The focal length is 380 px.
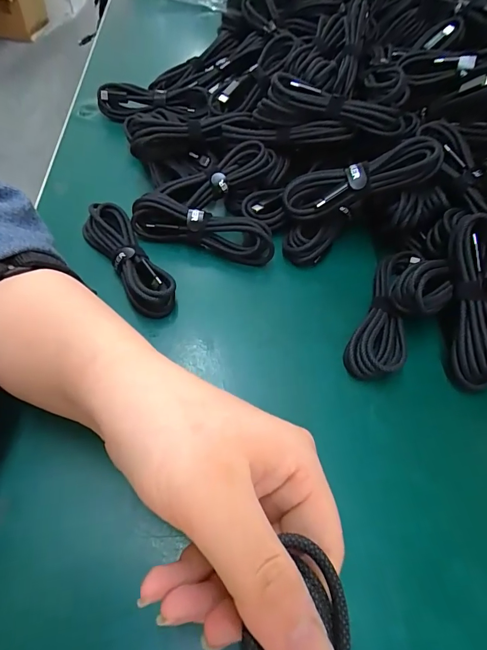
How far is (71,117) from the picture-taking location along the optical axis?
1.327 ft

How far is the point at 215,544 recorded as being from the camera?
4.19 inches

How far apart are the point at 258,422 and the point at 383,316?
6.43 inches

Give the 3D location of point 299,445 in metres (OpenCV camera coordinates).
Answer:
(0.021, 0.044, 0.139)

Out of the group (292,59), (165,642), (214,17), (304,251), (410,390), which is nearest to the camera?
(165,642)

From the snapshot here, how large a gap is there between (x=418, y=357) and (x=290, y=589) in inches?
7.89

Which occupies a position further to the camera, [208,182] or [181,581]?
[208,182]

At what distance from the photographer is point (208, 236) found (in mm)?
297

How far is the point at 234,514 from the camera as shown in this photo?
109mm

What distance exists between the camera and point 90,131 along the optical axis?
0.396 metres

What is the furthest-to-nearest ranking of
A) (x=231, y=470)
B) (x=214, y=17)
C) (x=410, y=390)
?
1. (x=214, y=17)
2. (x=410, y=390)
3. (x=231, y=470)

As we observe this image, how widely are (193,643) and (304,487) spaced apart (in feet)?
0.454

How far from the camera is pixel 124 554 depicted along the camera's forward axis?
0.216 m

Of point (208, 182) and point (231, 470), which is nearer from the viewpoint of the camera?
point (231, 470)

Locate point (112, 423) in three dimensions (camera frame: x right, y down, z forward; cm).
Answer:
(-4.7, 3.5, 13.5)

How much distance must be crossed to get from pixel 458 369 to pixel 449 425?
0.037 meters

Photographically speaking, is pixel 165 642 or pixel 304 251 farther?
pixel 304 251

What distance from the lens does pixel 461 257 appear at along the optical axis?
248 mm

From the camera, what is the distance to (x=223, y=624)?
0.124 metres

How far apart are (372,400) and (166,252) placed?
0.638 ft

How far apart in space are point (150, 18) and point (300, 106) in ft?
1.586

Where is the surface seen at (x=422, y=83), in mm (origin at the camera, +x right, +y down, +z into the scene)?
(157, -213, 331)

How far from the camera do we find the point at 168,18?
0.608m
